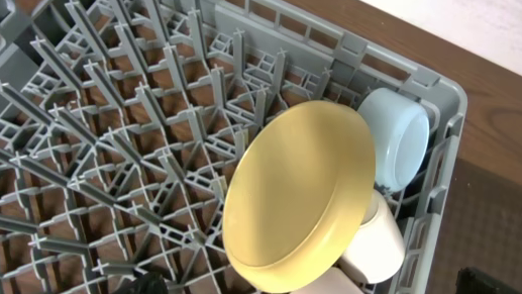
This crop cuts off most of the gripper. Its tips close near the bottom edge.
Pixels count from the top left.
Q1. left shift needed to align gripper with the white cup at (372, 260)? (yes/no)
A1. no

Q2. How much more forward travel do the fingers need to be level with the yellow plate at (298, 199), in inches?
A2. 6.1 inches

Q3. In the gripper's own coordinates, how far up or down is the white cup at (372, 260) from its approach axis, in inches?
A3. 5.7 inches down

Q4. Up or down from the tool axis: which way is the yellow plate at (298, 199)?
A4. down

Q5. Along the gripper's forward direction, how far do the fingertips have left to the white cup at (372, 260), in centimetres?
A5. 17.6 centimetres

